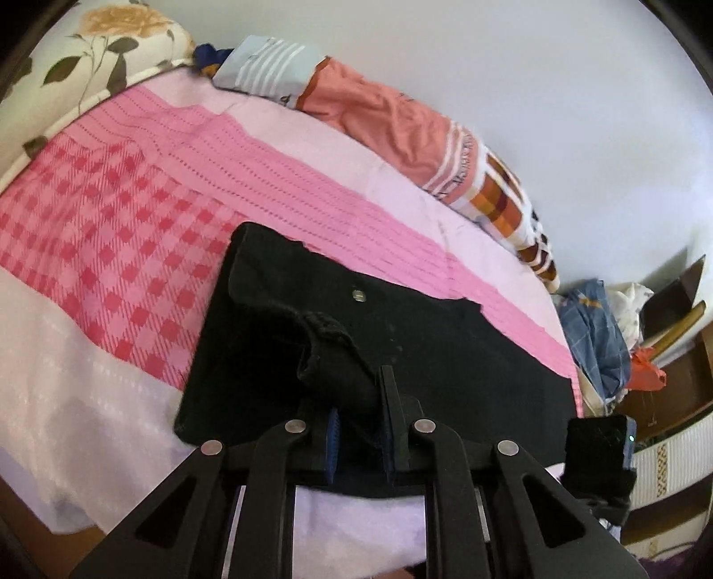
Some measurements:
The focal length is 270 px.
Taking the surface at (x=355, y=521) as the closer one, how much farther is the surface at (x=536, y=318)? ~406 mm
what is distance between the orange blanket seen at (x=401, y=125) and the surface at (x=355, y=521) ~531 mm
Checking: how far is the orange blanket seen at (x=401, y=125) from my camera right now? ~399 mm
